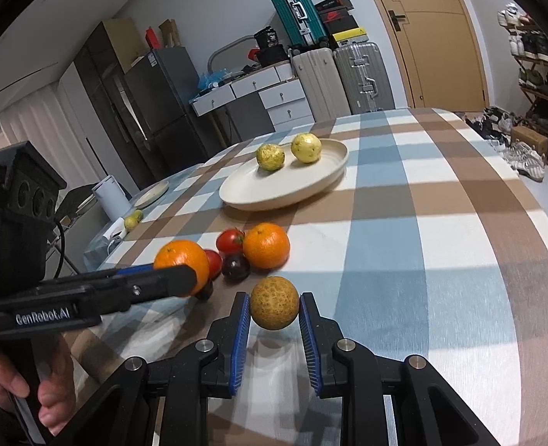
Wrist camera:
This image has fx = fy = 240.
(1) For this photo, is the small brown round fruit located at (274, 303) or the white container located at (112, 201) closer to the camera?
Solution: the small brown round fruit
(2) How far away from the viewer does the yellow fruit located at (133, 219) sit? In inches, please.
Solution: 30 in
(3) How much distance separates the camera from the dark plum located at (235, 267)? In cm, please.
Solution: 20 cm
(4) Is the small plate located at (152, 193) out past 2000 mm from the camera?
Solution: no
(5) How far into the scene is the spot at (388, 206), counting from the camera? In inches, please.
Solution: 9 in
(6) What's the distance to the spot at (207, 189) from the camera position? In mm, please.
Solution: 478 mm
